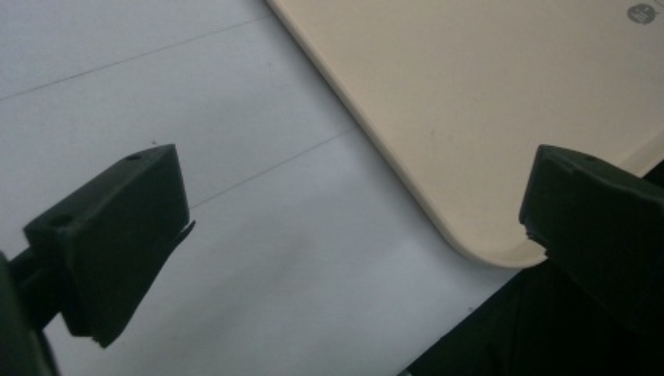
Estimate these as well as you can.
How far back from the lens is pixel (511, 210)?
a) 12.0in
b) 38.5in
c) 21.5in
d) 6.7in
d) 6.7in

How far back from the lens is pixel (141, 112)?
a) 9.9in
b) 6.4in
b) 6.4in

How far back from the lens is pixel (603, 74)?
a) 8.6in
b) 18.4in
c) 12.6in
a) 8.6in

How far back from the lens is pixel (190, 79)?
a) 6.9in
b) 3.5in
a) 6.9in

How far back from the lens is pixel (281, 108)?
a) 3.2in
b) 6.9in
b) 6.9in

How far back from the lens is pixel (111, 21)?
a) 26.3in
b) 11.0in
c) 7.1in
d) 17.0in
c) 7.1in

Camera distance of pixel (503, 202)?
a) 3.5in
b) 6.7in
b) 6.7in

